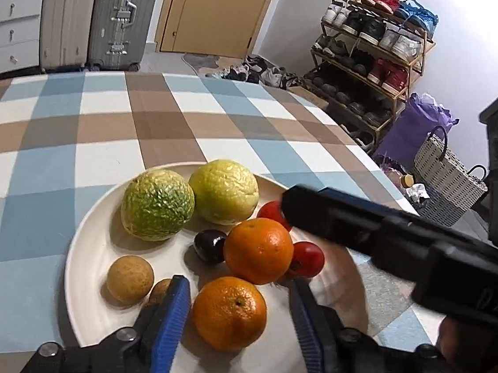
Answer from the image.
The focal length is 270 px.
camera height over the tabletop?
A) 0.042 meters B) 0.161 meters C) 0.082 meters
B

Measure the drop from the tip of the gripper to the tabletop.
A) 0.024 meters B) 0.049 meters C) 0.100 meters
B

